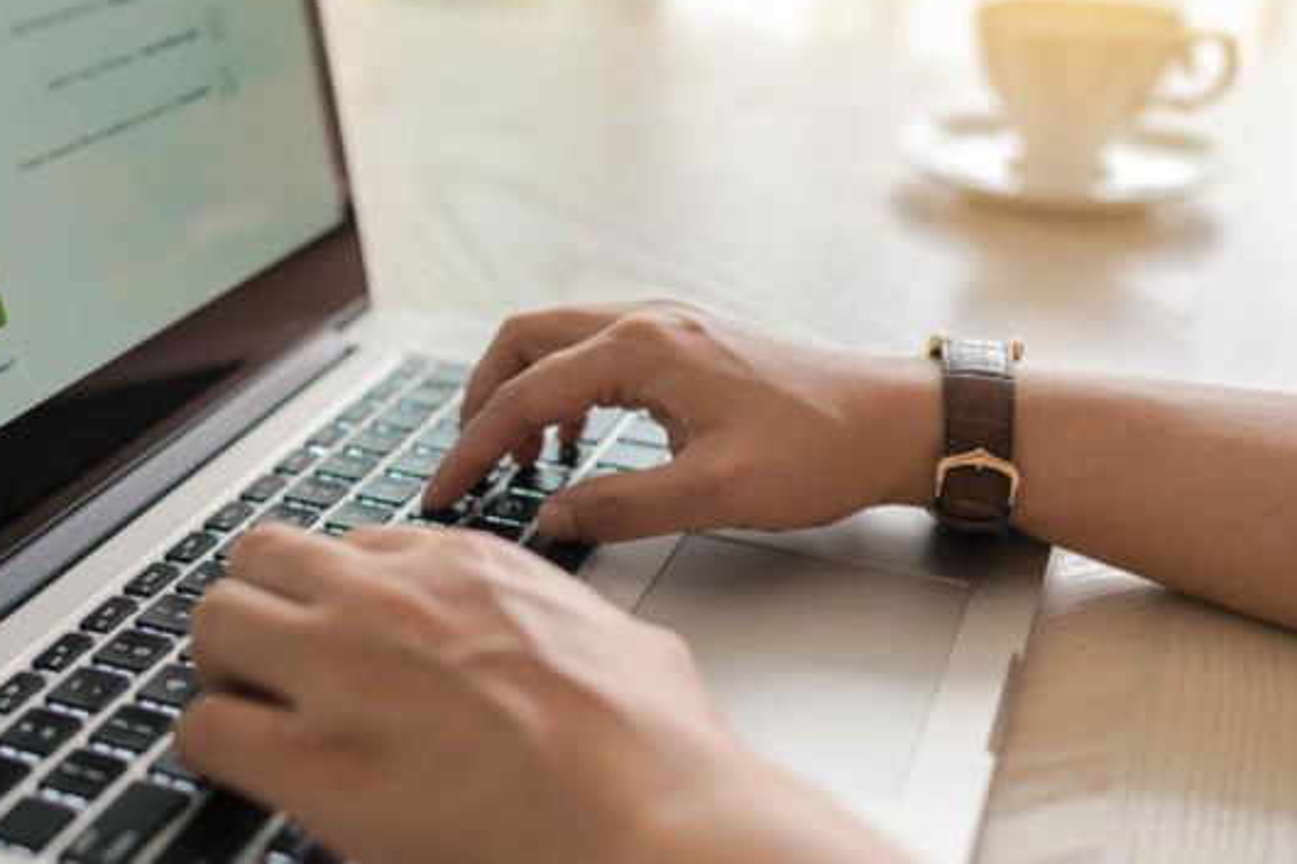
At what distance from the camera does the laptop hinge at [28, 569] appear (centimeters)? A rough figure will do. about 63 cm
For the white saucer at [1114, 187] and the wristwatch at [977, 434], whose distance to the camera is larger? the white saucer
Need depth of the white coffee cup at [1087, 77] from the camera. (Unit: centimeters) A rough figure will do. about 91 cm
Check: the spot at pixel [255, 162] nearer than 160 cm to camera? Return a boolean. true
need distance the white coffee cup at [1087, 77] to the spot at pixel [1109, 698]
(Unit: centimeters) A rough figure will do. about 36 cm
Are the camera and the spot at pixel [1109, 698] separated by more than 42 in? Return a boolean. false
